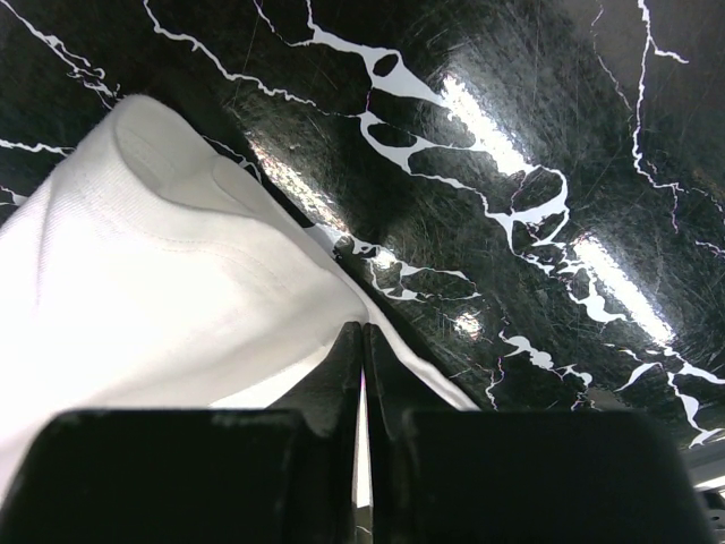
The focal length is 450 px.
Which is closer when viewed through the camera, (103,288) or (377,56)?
(377,56)

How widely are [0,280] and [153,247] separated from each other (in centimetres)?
5.7

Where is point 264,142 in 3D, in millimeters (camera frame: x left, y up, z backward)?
(31, 41, -134)

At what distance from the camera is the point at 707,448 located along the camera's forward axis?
0.24m

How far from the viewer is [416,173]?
0.457ft

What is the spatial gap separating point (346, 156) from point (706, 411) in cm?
21.8

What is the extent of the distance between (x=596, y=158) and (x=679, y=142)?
0.077 feet

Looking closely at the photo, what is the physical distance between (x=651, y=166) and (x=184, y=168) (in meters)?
0.14

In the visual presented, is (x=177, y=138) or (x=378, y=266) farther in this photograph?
(x=378, y=266)

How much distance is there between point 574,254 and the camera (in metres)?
0.16

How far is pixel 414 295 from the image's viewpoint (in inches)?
6.75

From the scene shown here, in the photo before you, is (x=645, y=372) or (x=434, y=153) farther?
(x=645, y=372)

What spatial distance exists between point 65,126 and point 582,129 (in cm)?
15.4

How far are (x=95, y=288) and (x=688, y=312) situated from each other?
218 mm

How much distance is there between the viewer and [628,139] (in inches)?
5.13

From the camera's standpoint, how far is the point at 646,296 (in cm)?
16.9

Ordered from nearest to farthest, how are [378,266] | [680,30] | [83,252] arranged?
1. [680,30]
2. [83,252]
3. [378,266]

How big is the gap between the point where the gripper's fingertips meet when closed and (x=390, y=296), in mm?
28

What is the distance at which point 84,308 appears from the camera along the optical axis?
0.490 feet

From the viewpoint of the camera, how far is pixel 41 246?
133mm

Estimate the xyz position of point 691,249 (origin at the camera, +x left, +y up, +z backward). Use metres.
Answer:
(-0.115, 0.010, -0.155)

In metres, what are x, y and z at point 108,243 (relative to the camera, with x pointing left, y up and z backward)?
(0.077, 0.010, -0.132)

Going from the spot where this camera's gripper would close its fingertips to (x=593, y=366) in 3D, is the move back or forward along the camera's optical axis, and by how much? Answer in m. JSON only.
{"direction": "forward", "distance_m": 0.047}

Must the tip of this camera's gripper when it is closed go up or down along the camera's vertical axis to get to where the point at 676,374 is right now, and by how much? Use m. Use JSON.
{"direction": "down", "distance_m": 0.025}

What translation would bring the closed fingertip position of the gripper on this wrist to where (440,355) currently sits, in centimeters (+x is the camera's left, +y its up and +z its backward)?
(-3.4, -1.5, -4.4)

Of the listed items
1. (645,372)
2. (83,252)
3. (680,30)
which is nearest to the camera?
(680,30)

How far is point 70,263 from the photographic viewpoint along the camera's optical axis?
0.14m
